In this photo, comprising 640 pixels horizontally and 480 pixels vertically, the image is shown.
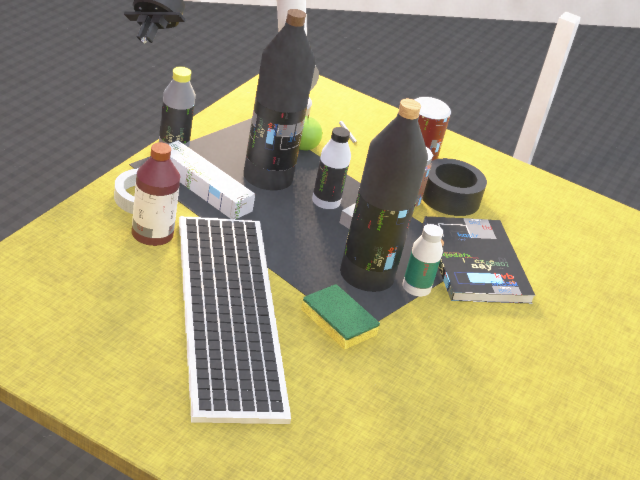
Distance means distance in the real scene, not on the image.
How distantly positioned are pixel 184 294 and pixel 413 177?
0.374m

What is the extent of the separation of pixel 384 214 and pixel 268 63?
1.082 feet

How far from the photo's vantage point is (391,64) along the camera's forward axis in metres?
4.063

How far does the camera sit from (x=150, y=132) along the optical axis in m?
3.393

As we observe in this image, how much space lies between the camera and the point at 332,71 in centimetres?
393.5

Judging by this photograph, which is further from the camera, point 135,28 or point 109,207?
point 135,28

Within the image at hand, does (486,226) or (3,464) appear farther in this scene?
(3,464)

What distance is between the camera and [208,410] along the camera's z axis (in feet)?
4.591

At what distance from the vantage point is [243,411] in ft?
4.624

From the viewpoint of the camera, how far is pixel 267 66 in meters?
1.730

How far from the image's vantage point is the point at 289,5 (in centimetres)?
189.8

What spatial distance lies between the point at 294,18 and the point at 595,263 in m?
0.660

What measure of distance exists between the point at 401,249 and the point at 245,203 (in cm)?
28.0

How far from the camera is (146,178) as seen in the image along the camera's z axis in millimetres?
1614

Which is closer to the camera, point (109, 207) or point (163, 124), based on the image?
point (109, 207)

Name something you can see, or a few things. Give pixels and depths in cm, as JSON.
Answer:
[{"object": "book", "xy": [480, 262], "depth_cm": 176.2}]

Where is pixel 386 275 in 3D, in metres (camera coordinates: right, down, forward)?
(0.103, 0.055, 1.668)

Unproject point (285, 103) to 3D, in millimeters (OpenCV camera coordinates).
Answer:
(-56, -221, 1753)
